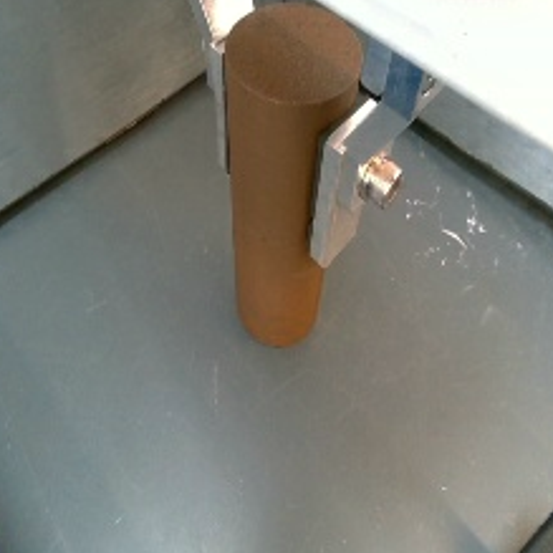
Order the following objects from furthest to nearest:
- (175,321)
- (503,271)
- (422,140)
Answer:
(422,140) → (503,271) → (175,321)

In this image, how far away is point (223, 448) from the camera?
162 mm

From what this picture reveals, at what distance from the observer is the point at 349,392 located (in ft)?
0.57

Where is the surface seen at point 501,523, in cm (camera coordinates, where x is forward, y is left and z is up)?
(15.4, -8.5, -7.1)

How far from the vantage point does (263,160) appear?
0.405 ft

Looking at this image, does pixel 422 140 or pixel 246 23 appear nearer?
pixel 246 23

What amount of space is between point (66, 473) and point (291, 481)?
0.296 ft

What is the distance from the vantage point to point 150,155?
0.785ft

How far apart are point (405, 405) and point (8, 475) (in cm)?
16.5

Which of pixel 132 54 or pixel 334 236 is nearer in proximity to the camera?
pixel 334 236

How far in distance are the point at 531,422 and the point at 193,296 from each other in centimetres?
15.7

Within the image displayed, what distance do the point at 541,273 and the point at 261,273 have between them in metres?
0.15

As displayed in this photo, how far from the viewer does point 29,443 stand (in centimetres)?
15.9

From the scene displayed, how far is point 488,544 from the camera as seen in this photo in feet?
0.49

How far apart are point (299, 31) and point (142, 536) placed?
145 millimetres

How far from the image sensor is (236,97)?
119 millimetres

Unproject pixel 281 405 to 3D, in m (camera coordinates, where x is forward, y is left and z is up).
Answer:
(0.171, -0.002, -0.042)

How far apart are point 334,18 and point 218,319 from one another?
11.0 cm

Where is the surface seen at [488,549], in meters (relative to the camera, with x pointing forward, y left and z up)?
(0.150, -0.079, -0.076)

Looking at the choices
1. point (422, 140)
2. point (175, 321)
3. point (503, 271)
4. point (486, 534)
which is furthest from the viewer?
point (422, 140)

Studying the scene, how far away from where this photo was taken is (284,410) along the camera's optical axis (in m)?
0.17

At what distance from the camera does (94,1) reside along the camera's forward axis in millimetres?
224

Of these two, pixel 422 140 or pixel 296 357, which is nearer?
pixel 296 357
